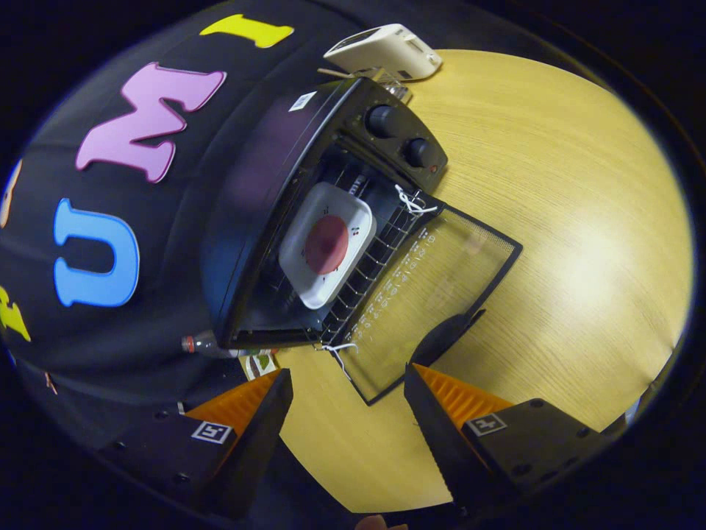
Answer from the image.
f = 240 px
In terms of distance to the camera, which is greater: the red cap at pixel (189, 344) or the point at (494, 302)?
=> red cap at pixel (189, 344)
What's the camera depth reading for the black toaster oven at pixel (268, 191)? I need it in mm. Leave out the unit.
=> 182
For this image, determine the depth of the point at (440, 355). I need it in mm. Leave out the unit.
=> 255
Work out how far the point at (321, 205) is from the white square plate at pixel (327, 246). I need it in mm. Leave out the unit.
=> 67
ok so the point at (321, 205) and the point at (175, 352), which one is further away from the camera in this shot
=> point at (175, 352)
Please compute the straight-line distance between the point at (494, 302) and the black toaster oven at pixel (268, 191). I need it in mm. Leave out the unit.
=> 257
